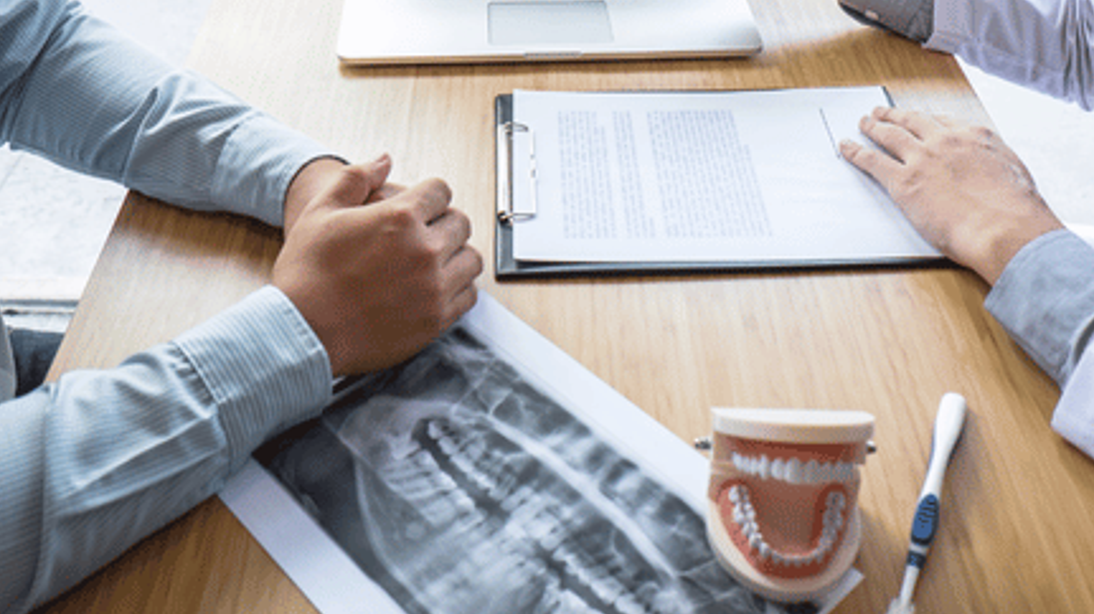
[request] Please tell me whether the dental model of teeth seen at 785,498 or the printed document is farther from the camera.
[reply] The printed document.
[request] Can you tell how far the clipboard is from the camera?
[reply] ~98.1 cm.
[request] So is the spot at pixel 610,105 further from the camera than 80 cm, would you say?
[reply] Yes.
